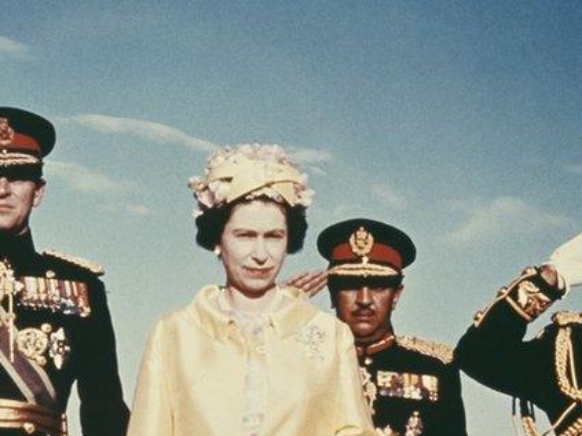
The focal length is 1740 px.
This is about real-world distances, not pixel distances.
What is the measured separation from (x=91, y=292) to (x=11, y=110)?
83 cm

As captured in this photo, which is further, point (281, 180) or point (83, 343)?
point (83, 343)

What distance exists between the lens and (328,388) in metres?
5.80

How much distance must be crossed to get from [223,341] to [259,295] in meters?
0.24

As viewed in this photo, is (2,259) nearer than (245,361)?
No

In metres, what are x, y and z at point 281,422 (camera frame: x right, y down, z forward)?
(-0.03, 0.67, 5.68)

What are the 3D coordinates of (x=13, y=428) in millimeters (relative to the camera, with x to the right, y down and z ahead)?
(-1089, 825, 6801)

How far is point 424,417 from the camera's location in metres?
8.16

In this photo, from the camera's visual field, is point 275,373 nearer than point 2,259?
Yes

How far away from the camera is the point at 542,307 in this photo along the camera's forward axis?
269 inches

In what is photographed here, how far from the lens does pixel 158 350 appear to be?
5722mm

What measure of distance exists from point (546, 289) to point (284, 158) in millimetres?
1394

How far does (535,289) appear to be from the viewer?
6807 mm

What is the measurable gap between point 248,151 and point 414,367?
8.32ft

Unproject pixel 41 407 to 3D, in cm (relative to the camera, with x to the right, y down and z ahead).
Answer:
(-99, 75, 687)

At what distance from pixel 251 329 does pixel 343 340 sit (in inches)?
12.5

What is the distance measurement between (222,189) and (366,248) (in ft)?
7.65

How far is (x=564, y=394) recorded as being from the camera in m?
7.01

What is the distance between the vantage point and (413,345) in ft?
27.3

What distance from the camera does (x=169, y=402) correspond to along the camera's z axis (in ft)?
18.6

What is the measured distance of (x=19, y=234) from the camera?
7.10 meters
